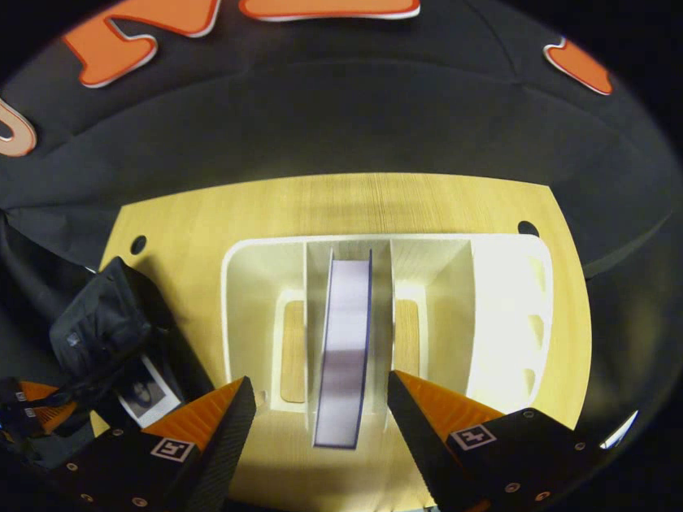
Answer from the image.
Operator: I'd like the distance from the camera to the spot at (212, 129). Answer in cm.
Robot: I'd estimate 31.3 centimeters.
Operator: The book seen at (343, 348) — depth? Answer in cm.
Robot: The book seen at (343, 348) sits about 16.1 centimeters away.
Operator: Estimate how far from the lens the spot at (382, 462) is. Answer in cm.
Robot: Around 28.6 centimeters.
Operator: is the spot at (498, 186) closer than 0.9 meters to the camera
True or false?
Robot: true
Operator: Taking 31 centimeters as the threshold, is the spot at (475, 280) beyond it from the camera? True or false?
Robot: false
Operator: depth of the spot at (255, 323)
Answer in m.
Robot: Close to 0.315 meters.
